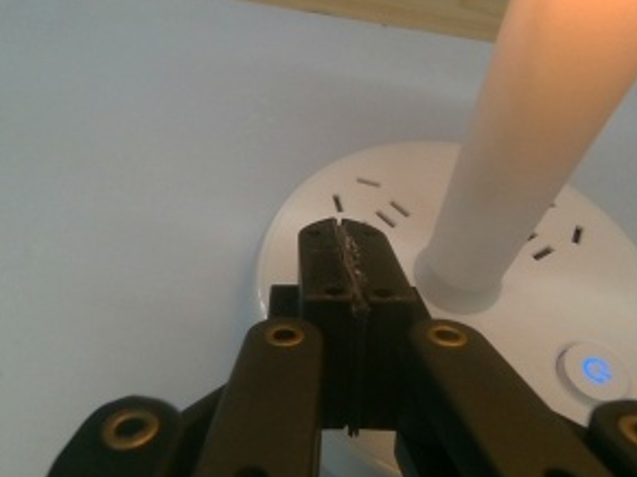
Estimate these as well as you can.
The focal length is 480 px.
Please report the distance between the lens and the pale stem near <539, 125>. Looking through the camera, the pale stem near <539, 125> is about 3.4 inches away.
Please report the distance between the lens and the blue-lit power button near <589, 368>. Looking through the camera, the blue-lit power button near <589, 368> is about 4.9 inches away.
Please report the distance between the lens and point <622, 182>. Looking through the camera, point <622, 182> is about 8.4 inches away.
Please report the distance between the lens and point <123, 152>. Looking through the camera, point <123, 152> is about 8.1 inches away.
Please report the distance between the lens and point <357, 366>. Looking through the camera, point <357, 366> is about 3.1 inches away.
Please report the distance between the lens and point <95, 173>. Looking through the camera, point <95, 173> is about 7.8 inches away.
